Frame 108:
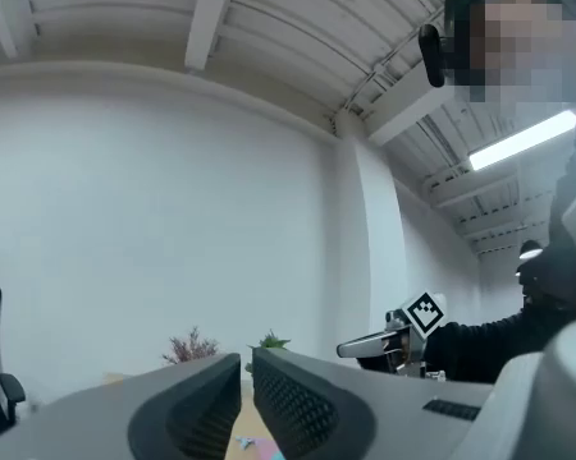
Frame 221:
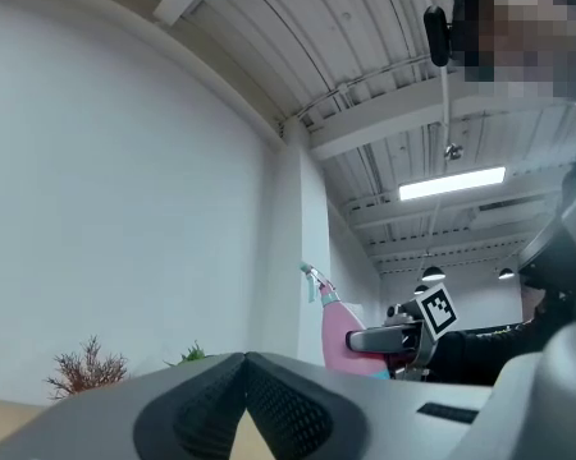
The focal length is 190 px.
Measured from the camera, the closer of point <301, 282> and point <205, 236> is point <205, 236>.
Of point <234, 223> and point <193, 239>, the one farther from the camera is point <234, 223>.
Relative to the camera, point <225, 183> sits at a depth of 1.65m.
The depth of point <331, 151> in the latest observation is 2.67m.
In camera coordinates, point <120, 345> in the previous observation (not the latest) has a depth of 0.79m.
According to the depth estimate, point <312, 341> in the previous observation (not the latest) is 1.65m from the camera.
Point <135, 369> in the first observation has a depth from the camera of 0.79m.
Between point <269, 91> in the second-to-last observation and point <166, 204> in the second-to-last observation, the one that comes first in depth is point <166, 204> in the second-to-last observation.
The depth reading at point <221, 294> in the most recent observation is 1.38m.
